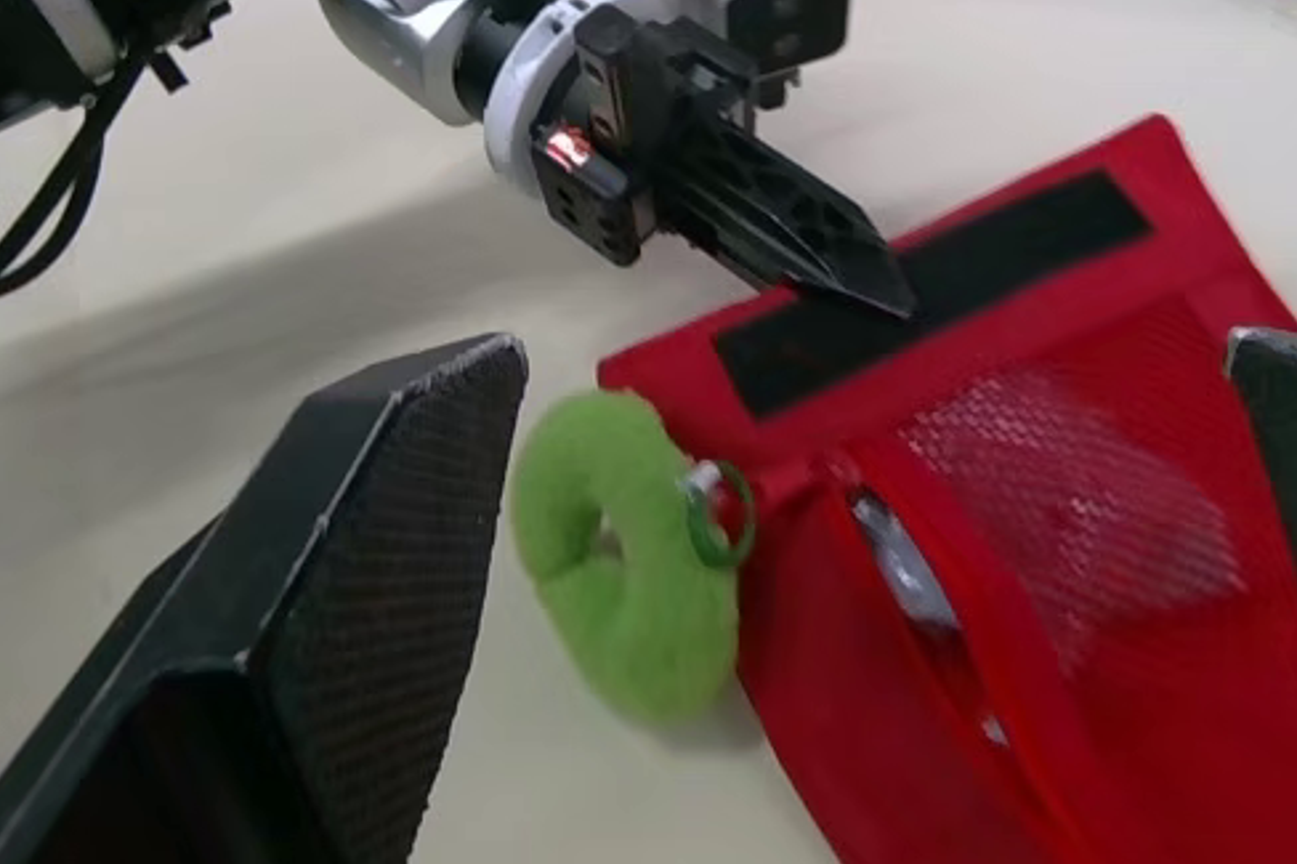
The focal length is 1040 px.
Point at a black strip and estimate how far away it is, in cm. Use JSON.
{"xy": [793, 352], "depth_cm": 25.6}
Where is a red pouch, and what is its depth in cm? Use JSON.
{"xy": [1128, 761], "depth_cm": 20.6}
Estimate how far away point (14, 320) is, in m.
0.33
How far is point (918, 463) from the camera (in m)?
0.24
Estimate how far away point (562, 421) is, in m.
0.24
